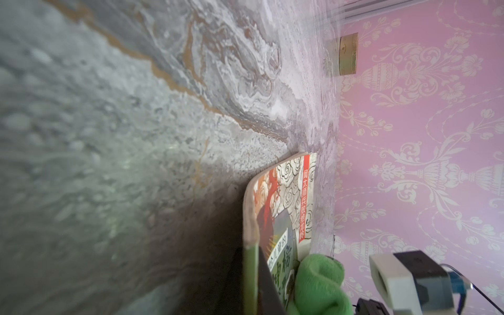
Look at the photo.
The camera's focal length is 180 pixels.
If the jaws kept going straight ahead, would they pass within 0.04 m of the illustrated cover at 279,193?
yep
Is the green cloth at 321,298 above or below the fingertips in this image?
below
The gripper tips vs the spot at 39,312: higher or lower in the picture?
higher
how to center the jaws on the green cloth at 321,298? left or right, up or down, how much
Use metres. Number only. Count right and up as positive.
+0.066, -0.098
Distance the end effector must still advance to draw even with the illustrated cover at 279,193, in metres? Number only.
0.056
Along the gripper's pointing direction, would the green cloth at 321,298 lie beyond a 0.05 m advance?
nope
